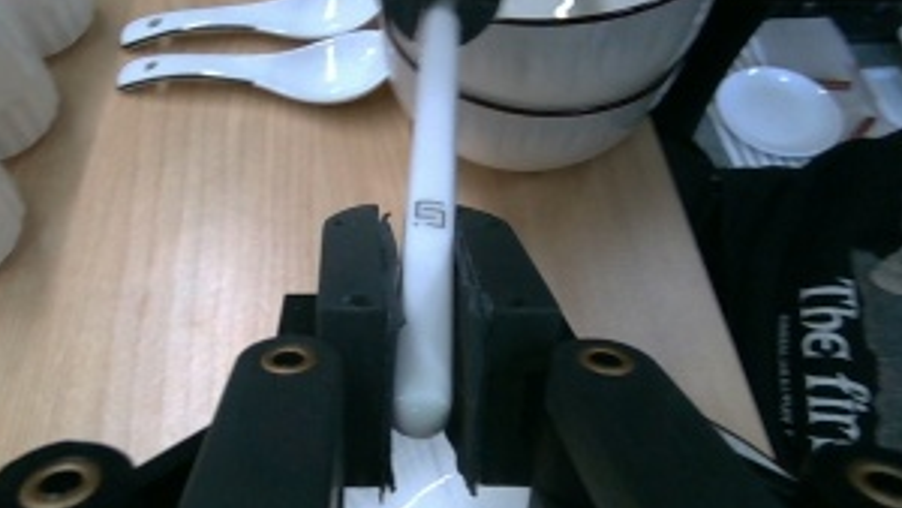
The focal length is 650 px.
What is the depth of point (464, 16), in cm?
12.9
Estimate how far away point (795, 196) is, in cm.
31.7
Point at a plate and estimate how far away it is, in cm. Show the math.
Location: (780, 112)
Opposite edges: (720, 111), (840, 111)
Size in the image = 840 − 720 = 120 px
True size ≈ 20.0 cm
Depth = focal length × true size / size in the image = 650 × 20.0 / 120 = 108.3 cm
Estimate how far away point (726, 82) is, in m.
1.128
